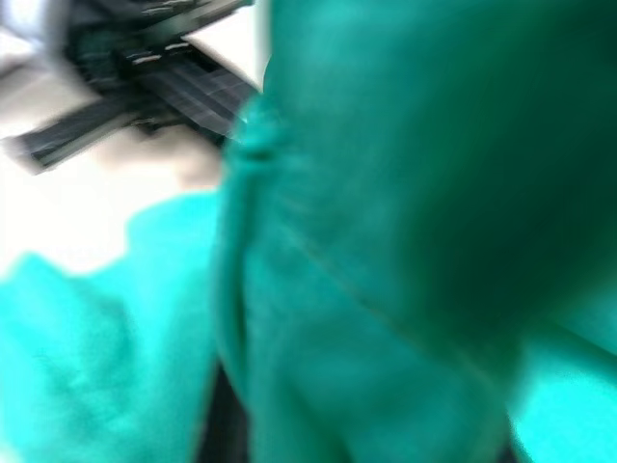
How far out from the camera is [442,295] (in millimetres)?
63

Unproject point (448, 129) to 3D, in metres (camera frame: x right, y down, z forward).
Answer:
(0.026, -0.019, 0.072)

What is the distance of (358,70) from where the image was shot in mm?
76

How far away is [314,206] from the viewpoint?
6.4 centimetres

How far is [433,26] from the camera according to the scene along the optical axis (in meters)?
0.07

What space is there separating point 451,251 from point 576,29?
0.205 ft

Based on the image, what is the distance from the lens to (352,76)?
3.01 inches

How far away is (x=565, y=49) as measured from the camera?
8.9 centimetres

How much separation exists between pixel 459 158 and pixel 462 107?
1.5 cm

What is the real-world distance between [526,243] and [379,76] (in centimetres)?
4.2

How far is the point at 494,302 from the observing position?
0.228 feet

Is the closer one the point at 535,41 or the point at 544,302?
the point at 544,302

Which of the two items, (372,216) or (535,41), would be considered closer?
(372,216)

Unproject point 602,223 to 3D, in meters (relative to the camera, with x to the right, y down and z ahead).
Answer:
(0.059, -0.001, 0.076)

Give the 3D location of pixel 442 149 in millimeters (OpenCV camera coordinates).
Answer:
(24, -14, 69)

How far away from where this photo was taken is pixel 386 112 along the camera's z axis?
0.07m

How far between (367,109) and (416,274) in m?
0.03

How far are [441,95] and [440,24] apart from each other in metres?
0.01

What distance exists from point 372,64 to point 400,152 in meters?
0.02

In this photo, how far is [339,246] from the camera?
6.2 cm
